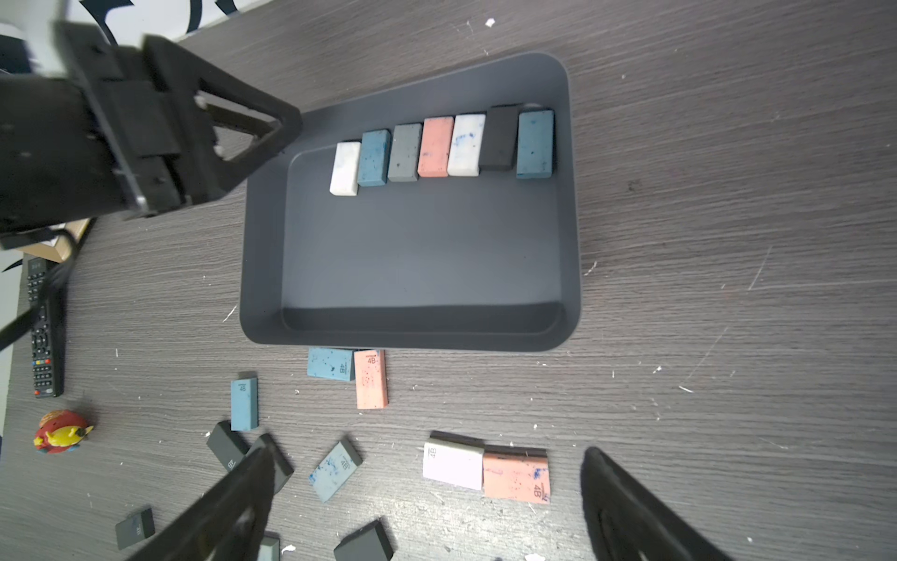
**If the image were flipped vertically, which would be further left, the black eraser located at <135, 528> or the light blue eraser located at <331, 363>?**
the black eraser

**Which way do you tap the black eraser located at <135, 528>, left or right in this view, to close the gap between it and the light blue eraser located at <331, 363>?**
right

